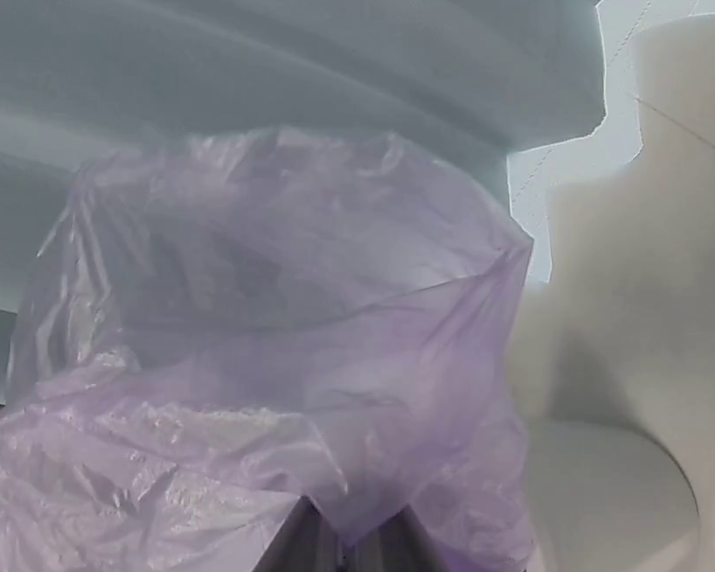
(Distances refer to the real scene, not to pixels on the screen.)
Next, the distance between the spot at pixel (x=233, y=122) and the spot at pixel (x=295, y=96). I'd say 5.7 centimetres.
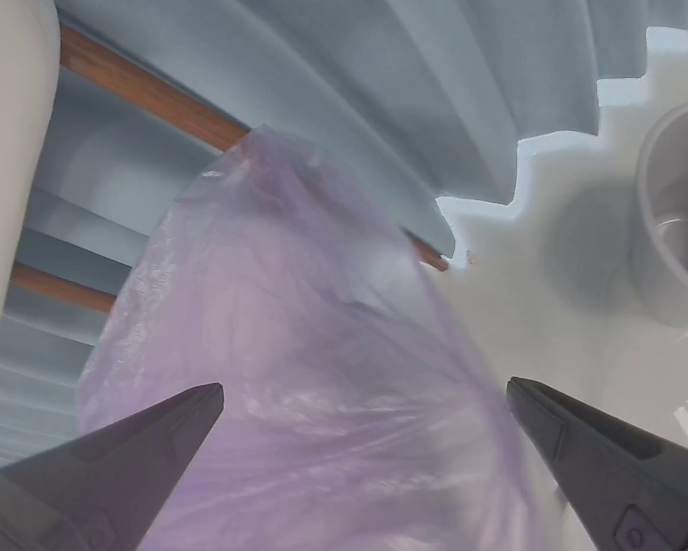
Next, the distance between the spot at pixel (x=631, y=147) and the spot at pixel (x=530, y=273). I'd say 29.1 centimetres.
